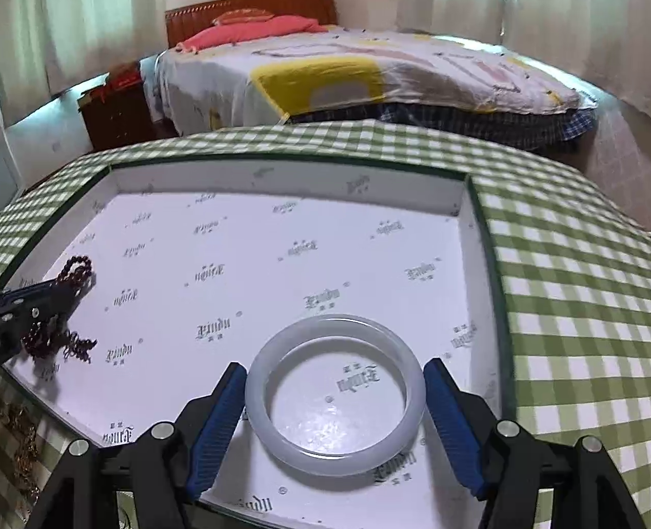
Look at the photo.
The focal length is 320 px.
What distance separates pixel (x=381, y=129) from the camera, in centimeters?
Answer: 38.2
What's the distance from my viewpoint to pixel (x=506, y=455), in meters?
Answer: 0.058
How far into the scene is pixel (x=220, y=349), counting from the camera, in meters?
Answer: 0.145
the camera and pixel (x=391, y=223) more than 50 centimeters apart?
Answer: no
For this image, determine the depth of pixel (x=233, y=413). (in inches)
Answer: 3.7
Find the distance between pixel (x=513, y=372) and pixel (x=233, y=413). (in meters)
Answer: 0.100
